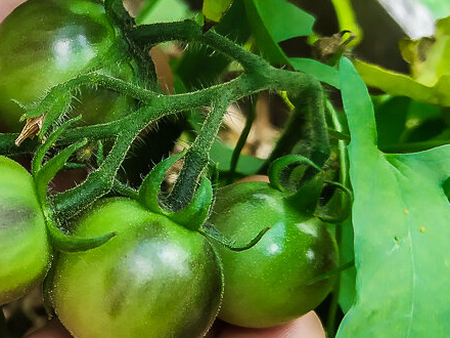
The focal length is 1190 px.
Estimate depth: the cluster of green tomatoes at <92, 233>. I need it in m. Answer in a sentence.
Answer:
The cluster of green tomatoes at <92, 233> lies at roughly 0.229 m from the camera.
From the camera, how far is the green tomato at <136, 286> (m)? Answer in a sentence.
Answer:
Seen from the camera, the green tomato at <136, 286> lies at a depth of 0.221 m.
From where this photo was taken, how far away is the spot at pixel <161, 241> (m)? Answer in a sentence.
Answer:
The spot at pixel <161, 241> sits 0.224 m from the camera.
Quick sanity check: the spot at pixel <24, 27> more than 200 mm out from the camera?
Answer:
yes
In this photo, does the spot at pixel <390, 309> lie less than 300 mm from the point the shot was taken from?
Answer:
yes
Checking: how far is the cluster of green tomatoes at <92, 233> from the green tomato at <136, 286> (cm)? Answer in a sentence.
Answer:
The direct distance between the cluster of green tomatoes at <92, 233> and the green tomato at <136, 286> works out to 1.5 cm.
